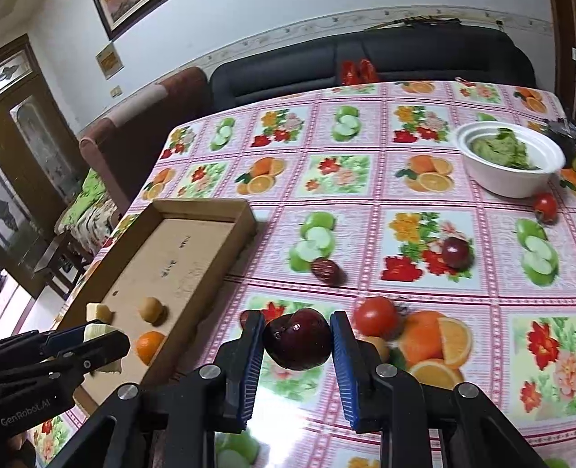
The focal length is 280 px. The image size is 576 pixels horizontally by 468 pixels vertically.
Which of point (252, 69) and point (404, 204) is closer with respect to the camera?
point (404, 204)

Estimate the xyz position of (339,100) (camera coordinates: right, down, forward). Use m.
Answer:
(0.092, -0.244, 0.460)

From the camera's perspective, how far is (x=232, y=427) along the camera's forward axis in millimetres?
59

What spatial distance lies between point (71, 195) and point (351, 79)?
3.15 m

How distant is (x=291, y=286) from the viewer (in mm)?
270

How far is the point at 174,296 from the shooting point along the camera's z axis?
29.8cm

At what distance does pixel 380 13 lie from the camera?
111.9 cm

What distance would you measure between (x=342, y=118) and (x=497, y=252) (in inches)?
12.94

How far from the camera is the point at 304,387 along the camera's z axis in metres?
0.19

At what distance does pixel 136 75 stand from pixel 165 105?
3.047 feet

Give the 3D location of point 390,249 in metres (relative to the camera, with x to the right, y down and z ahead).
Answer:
(0.101, 0.015, 0.264)

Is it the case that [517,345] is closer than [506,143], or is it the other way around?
[517,345]

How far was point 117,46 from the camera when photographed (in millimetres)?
1629

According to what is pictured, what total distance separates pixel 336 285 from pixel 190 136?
0.49 meters

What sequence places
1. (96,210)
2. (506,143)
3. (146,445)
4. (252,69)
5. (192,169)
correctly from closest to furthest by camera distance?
(146,445)
(506,143)
(192,169)
(252,69)
(96,210)

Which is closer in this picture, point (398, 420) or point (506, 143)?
point (398, 420)

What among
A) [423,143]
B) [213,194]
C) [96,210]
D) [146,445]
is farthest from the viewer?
[96,210]

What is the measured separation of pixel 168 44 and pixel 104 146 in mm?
1099

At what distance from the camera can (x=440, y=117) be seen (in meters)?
0.38

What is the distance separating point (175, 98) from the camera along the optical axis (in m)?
1.46

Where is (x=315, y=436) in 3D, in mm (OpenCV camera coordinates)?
(19, 145, 161)

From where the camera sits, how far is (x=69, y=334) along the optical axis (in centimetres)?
15.2

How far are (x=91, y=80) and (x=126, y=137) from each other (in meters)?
1.68
